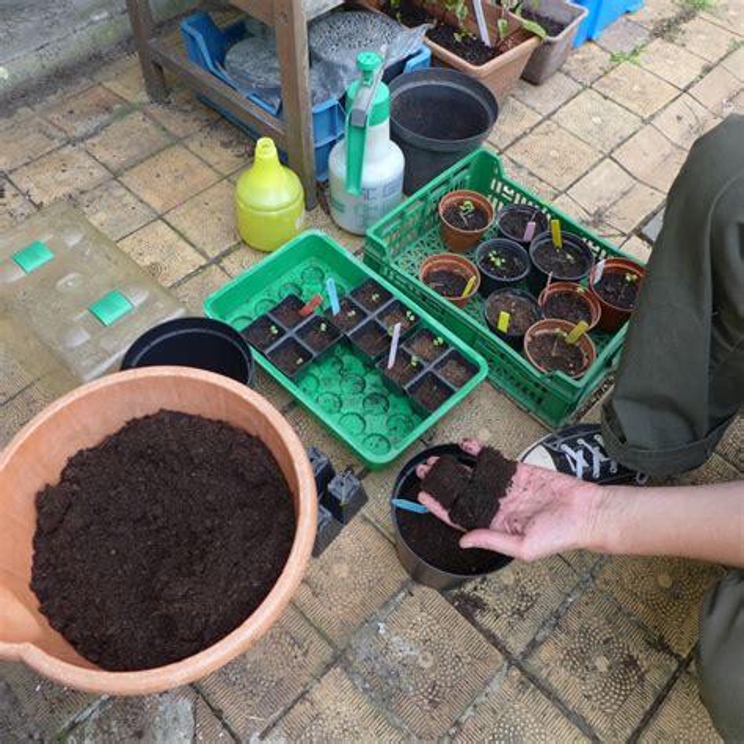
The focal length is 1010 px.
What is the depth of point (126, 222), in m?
1.632
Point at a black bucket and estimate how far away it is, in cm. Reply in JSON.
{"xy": [408, 553], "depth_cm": 126.0}
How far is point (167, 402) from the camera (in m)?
1.188
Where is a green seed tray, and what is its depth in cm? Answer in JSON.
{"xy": [342, 369], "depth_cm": 149.6}
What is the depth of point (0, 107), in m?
1.761
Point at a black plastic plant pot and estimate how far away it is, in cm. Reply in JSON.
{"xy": [435, 536], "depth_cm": 127.9}
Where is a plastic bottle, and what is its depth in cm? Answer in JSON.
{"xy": [366, 154], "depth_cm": 153.9}
